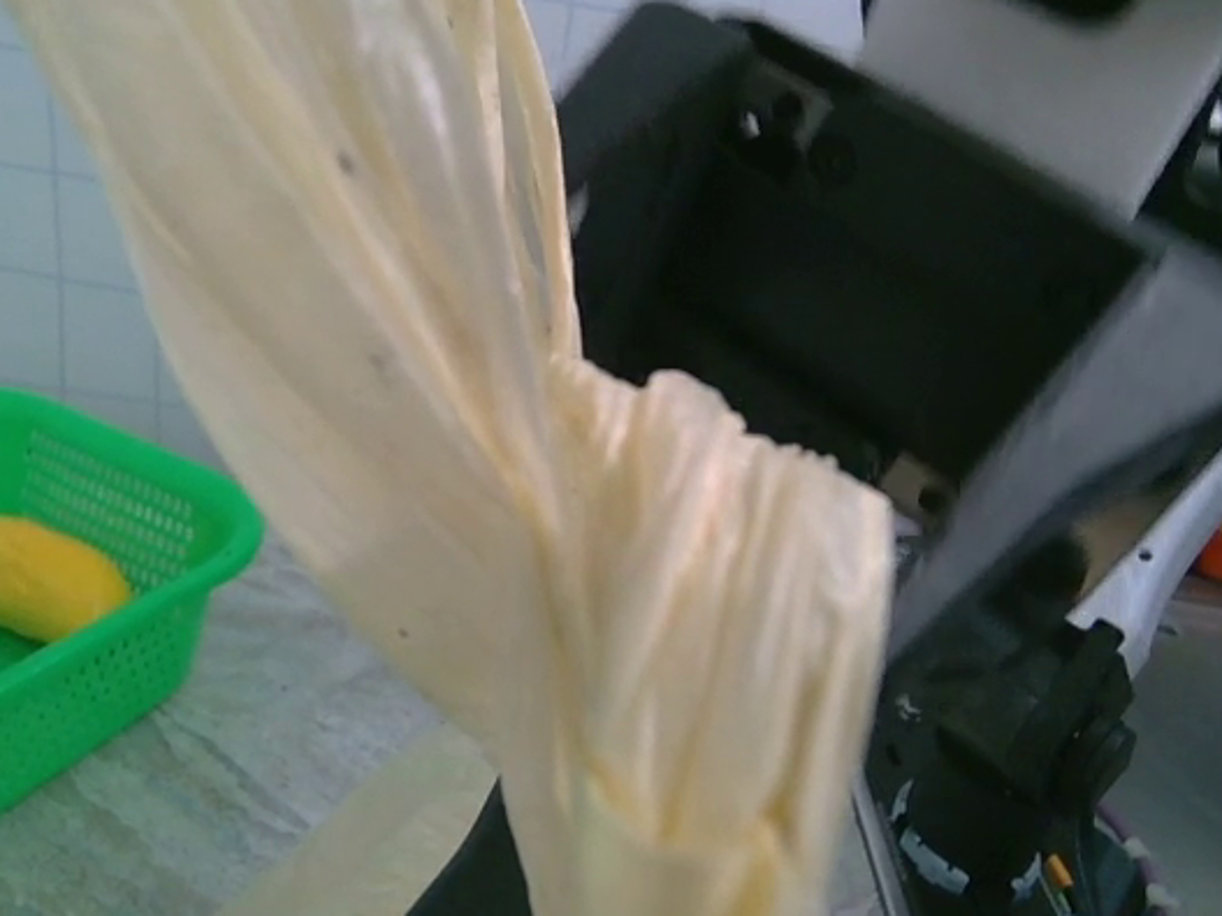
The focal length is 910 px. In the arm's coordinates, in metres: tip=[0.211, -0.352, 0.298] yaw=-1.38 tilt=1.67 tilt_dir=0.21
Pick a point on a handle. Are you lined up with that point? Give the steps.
Handle: pixel (543, 529)
Going straight down, the gripper lands: below the image
Gap right in the image ≈ -0.008 m
Gap up in the image ≈ -0.023 m (as if seen from straight overhead; perspective puts the point's pixel above the landing spot)
Image right, in the arm's axes = (cos(yaw), sin(yaw)) = (cos(-1.38), sin(-1.38)) = (0.190, -0.982)
Image up, in the arm's axes = (-sin(yaw), cos(yaw)) = (0.982, 0.190)
Move = gap right × image right + gap up × image up = -0.008 × (0.190, -0.982) + (-0.023) × (0.982, 0.190) = (-0.024, 0.003) m
Target = tip + move = (0.211, -0.352) + (-0.024, 0.003) = (0.187, -0.349) m
Distance to move = √((-0.024)² + 0.003²) = 0.024 m
Lined up (within 0.02 m)? 0.024 ≥ 0.02, so no
